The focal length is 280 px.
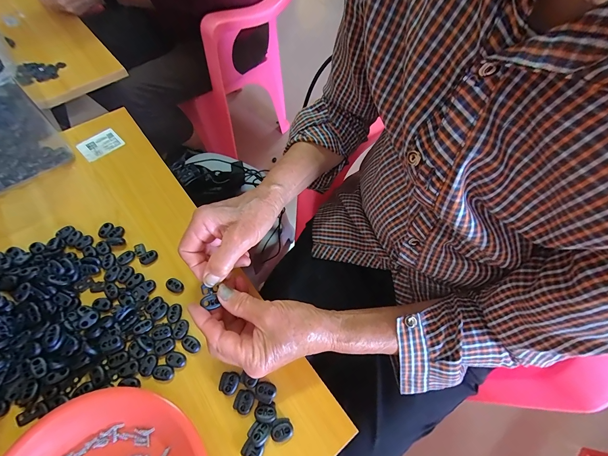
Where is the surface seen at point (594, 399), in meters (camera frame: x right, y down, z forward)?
(0.329, 0.194, 0.315)

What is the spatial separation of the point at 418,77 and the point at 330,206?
278 millimetres

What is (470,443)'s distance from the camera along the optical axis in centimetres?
69.0

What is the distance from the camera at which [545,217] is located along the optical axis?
20.3 centimetres

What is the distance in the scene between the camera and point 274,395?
29.2cm

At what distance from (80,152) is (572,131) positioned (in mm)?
576

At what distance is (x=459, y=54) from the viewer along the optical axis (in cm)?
18.2

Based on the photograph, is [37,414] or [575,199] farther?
[37,414]

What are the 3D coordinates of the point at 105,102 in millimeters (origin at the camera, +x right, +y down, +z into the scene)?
(-411, -259, 578)

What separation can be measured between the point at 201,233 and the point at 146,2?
70.8 centimetres

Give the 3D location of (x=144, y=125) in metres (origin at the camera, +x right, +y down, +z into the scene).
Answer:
(-0.380, -0.245, 0.666)

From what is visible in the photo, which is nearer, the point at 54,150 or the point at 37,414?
the point at 37,414

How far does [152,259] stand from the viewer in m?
0.358

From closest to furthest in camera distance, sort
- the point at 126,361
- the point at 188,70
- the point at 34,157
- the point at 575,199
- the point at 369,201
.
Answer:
the point at 575,199
the point at 126,361
the point at 369,201
the point at 34,157
the point at 188,70

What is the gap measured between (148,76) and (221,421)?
0.711 meters

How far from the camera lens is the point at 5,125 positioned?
43.0 centimetres

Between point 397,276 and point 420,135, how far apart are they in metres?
0.215

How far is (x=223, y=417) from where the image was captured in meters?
0.288

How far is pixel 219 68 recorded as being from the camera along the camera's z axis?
2.303 feet

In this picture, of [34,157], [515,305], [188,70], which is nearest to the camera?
[515,305]

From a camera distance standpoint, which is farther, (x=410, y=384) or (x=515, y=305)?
(x=410, y=384)

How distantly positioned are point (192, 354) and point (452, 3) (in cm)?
37.9

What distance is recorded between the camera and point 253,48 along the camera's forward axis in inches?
31.24
